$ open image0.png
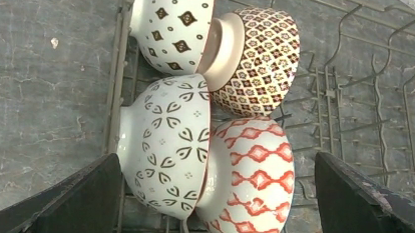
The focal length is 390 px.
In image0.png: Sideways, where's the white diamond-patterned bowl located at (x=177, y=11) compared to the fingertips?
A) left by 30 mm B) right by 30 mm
A)
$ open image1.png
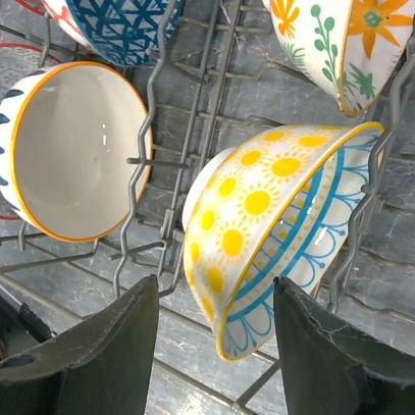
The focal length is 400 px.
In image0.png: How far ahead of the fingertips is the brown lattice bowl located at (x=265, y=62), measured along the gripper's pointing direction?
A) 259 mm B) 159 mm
B)
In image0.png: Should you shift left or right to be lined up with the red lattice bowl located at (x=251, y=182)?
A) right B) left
A)
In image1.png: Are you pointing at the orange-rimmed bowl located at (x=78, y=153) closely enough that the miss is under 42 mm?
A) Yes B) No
B)
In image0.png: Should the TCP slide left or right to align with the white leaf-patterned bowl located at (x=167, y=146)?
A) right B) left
B)
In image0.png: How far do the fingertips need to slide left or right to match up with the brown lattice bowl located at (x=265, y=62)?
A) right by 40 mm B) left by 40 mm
A)
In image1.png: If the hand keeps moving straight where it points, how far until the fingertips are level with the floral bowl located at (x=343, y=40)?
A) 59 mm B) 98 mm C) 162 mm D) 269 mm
A)
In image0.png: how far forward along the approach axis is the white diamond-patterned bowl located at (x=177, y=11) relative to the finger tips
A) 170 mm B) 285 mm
A)
